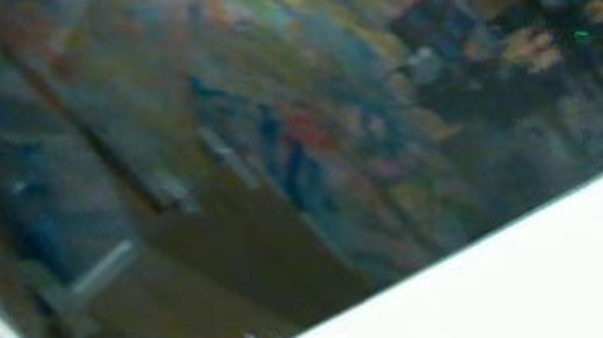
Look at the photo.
farthest of point (7, 203) and point (588, 264):
Point (7, 203).
nearest pick (point (438, 317), point (66, 307)):
Point (438, 317).
point (515, 333) camera depth:
0.513 m.
point (439, 277) observed depth:
0.519 m.
point (445, 300) observed depth:
0.527 m.
range point (66, 307) to point (439, 277):
0.780 m.
